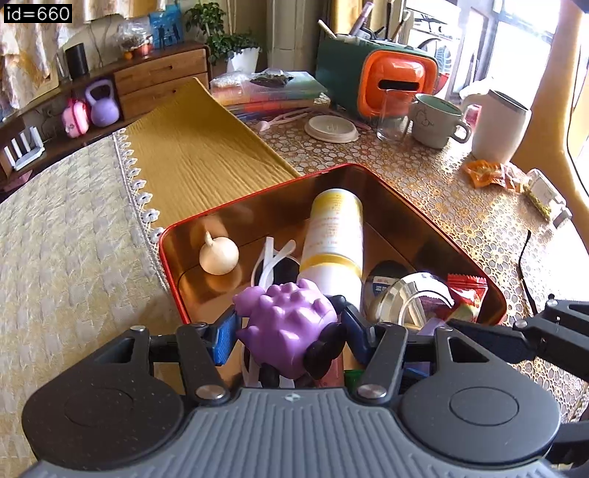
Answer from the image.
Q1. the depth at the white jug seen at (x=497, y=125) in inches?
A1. Depth: 12.9 in.

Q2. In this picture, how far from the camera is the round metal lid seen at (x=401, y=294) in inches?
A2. Looks like 6.4 in.

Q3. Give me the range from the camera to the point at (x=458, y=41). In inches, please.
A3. 53.9 in, roughly.

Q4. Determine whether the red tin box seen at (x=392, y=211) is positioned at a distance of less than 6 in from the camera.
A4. No

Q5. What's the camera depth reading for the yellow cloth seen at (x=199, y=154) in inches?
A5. Estimated at 13.8 in.

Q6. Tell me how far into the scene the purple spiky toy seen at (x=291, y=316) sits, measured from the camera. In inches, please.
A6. The depth is 4.7 in.

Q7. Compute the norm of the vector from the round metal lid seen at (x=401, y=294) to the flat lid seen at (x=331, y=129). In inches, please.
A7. About 12.6 in.

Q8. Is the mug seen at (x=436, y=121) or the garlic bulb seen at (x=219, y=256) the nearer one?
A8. The garlic bulb.

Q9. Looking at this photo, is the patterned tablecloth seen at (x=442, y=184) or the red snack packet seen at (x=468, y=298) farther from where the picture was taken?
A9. My answer is the patterned tablecloth.

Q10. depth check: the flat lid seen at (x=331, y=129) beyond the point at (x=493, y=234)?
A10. Yes

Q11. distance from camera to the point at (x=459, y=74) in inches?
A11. Somewhere near 66.9 in.

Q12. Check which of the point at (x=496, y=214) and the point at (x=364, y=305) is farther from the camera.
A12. That's the point at (x=496, y=214).

